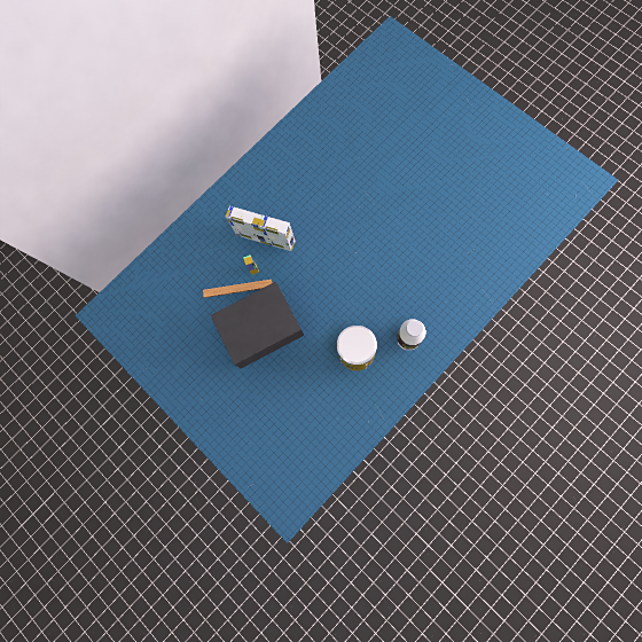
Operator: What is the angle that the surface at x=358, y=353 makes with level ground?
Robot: 0 deg
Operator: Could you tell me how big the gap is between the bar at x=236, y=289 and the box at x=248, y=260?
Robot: 0.018 metres
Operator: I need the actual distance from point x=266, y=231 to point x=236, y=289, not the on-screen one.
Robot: 0.147 metres
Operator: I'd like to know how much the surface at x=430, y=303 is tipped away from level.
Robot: 0 deg
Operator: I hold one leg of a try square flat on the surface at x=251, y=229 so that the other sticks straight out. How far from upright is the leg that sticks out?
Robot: 89 deg
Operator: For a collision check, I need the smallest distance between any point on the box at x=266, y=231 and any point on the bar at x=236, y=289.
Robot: 0.075 metres
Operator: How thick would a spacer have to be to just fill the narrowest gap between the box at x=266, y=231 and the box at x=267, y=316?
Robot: 0.089 metres
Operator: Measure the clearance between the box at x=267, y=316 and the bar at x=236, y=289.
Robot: 0.013 metres
